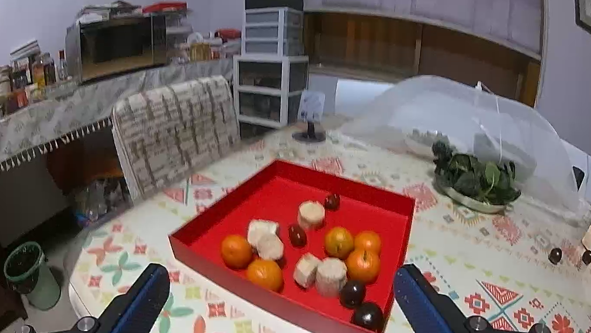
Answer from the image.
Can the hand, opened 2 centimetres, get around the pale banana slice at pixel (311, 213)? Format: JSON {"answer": false}
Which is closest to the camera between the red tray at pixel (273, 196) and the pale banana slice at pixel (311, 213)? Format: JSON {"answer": "pale banana slice"}
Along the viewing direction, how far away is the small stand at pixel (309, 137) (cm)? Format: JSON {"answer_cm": 63.7}
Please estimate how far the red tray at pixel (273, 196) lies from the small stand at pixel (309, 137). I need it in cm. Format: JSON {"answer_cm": 28.3}
